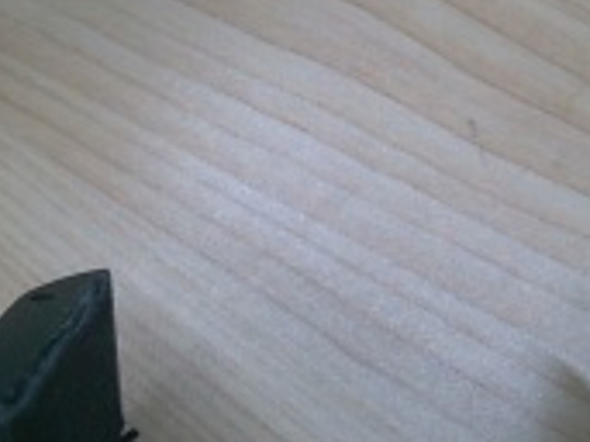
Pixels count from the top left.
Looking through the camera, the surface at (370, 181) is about 125 millimetres away.
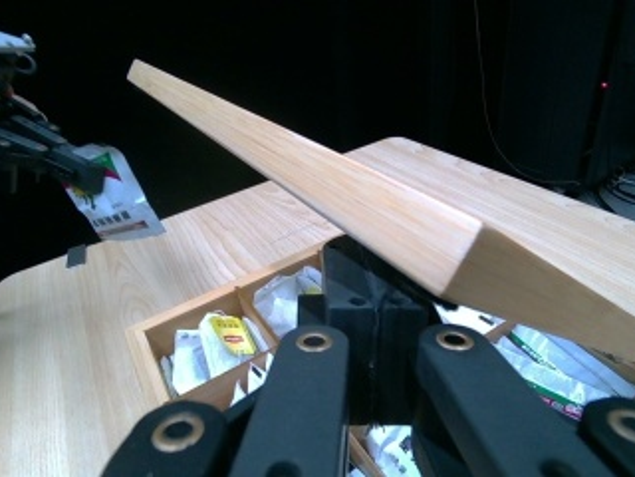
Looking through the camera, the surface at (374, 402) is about 82 millimetres away.
